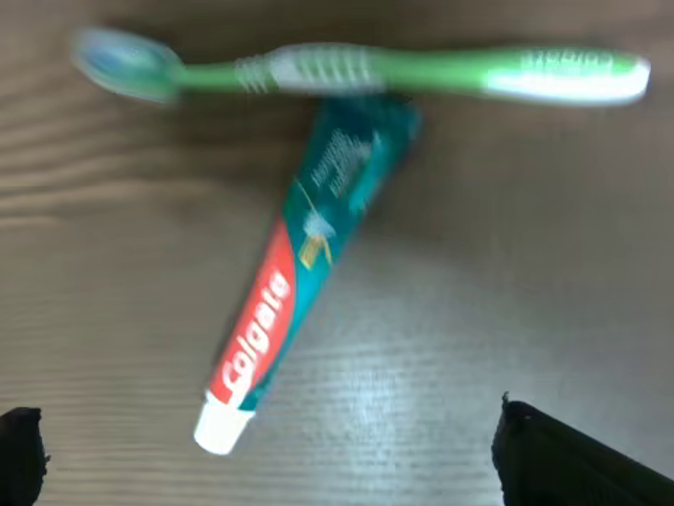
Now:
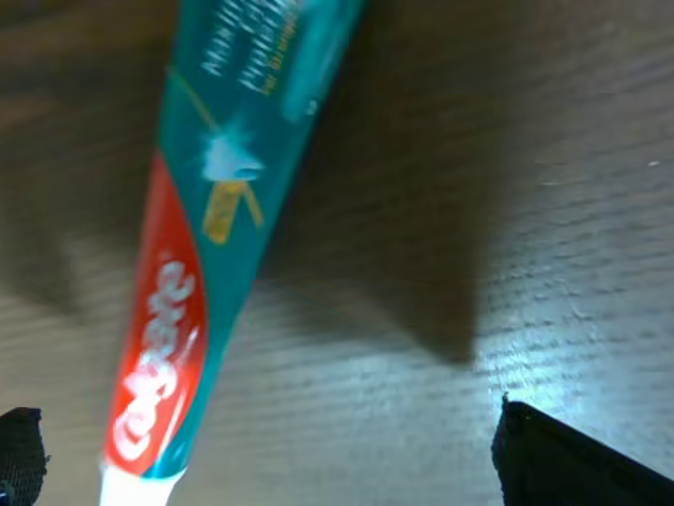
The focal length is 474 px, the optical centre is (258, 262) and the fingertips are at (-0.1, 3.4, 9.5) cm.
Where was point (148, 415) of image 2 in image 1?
[246, 363]
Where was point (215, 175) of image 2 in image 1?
[310, 232]
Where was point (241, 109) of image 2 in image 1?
[328, 202]
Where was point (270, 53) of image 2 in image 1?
[344, 178]
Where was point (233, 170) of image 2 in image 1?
[319, 231]
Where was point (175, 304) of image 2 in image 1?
[276, 298]
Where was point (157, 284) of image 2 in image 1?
[269, 283]
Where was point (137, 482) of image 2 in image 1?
[226, 410]
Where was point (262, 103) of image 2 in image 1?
[338, 205]
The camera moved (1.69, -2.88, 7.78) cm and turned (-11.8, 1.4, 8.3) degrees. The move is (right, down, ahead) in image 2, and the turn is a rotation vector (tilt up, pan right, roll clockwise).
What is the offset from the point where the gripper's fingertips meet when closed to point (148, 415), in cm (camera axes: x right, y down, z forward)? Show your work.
In image 1: (246, 363)
Lens distortion: small
With the camera's turn undone = (246, 363) rotated by (11.8, -1.4, -8.3) degrees = (242, 266)
Parallax in y = 266 − 415 = -149 px
Pixels from centre = 266 − 262 = 4 px
Depth = (focal length × move down − pixels from centre × move ahead) / parallax = (474 × (-2.88) − 4 × 7.78) / (-149) = (-1365.12 − 31.12) / (-149) = -1396.24 / (-149) = 9.4 cm
Right of the camera = (x − centre x) × depth / focal length = (148 − 258) × 9.4 / 474 = -2.2 cm
Down from the camera = (y − centre y) × depth / focal length = (415 − 262) × 9.4 / 474 = 3.0 cm
Offset = (right, down, depth) − fingertips = (-2.2, 3.0, 9.4) − (-0.1, 3.4, 9.5) = (-2.1, -0.4, -0.1) cm
Between the fingers? maybe
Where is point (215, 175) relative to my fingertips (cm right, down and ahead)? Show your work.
In image 1: (310, 232)
Lens distortion: small
With the camera's turn undone = (310, 232) rotated by (11.8, -1.4, -8.3) degrees = (288, 125)
Parallax in x = 288 − 215 = 73 px
Pixels from centre = 288 − 258 = 30 px
Depth = (focal length × move right − pixels from centre × move ahead) / parallax = (474 × 1.69 − 30 × 7.78) / 73 = (801.06 − 233.4) / 73 = 567.66 / 73 = 7.8 cm
Right of the camera = (x − centre x) × depth / focal length = (215 − 258) × 7.8 / 474 = -0.7 cm
Down from the camera = (y − centre y) × depth / focal length = (175 − 262) × 7.8 / 474 = -1.4 cm
Offset = (right, down, depth) − fingertips = (-0.7, -1.4, 7.8) − (-0.1, 3.4, 9.5) = (-0.6, -4.8, -1.7) cm
Between the fingers? no
